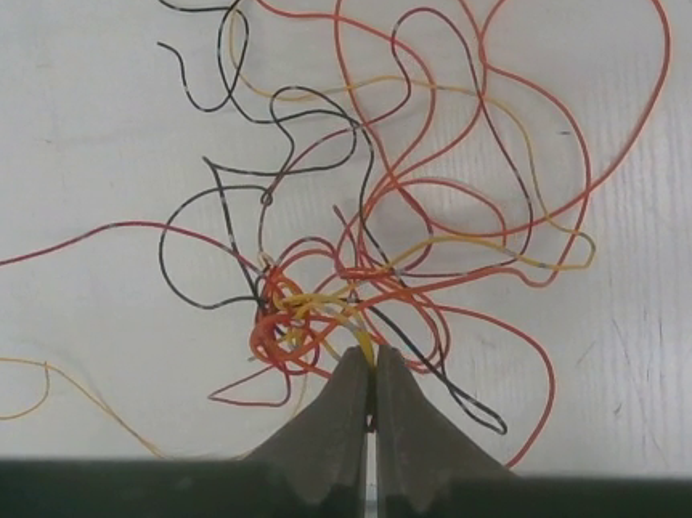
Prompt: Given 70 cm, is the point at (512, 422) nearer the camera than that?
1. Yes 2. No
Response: 1

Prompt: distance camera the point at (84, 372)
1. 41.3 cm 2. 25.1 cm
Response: 1

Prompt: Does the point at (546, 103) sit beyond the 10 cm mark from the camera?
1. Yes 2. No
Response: 1

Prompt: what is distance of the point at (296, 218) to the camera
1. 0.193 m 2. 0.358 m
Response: 2

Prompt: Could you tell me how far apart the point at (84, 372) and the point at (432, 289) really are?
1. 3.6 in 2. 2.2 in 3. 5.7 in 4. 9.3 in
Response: 4

